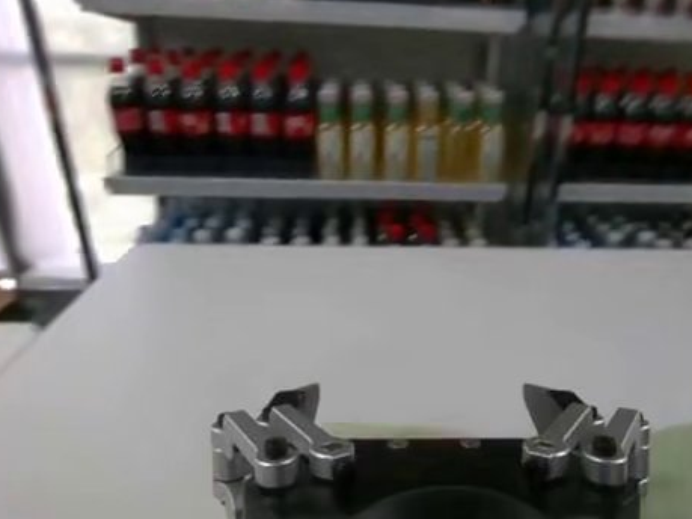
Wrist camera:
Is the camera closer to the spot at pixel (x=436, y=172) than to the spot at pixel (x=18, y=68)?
Yes.
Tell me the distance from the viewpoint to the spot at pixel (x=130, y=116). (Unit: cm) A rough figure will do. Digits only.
109
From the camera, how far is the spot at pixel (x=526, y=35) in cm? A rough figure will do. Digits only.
100
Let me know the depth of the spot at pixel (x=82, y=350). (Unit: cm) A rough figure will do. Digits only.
44
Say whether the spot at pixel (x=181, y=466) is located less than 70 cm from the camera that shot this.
Yes.
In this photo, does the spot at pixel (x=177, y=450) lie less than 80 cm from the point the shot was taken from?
Yes.
